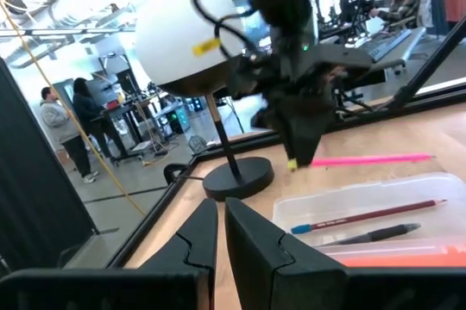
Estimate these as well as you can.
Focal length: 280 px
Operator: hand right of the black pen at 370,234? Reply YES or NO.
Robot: NO
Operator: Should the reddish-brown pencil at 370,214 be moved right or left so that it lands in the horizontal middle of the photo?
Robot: left
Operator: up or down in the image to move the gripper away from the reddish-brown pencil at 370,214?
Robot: up
